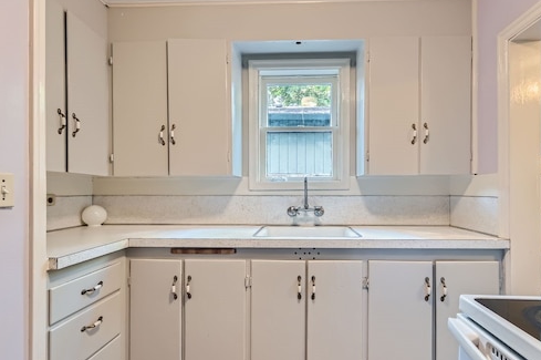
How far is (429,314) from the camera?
60.2 inches

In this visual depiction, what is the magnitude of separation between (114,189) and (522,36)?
107 inches

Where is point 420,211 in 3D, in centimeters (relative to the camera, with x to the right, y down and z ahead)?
(111, 23, 215)

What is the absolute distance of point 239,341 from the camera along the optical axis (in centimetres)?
165

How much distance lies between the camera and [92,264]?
4.94 ft

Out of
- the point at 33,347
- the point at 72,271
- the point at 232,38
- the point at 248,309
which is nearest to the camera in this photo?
the point at 33,347

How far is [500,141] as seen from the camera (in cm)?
157

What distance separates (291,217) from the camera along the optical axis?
2.26 m

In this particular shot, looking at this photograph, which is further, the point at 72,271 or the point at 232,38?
the point at 232,38

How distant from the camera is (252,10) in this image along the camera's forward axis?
2048 millimetres

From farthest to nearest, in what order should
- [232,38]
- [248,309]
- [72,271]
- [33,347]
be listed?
[232,38]
[248,309]
[72,271]
[33,347]

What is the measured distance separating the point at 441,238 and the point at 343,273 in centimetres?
55

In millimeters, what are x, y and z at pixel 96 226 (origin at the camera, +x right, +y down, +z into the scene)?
(-1190, 329, 2238)

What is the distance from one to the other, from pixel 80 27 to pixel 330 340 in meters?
2.21

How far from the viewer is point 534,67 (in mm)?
1520

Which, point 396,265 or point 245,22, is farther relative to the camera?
point 245,22

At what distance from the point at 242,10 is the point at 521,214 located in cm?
203

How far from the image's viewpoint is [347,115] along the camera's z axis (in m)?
2.27

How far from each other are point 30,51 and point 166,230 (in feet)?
3.71

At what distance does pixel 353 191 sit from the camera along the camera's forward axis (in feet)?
7.31

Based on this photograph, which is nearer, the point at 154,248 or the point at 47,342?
the point at 47,342

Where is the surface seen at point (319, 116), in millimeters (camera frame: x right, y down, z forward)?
(385, -481, 2364)

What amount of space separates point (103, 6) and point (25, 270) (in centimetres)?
173
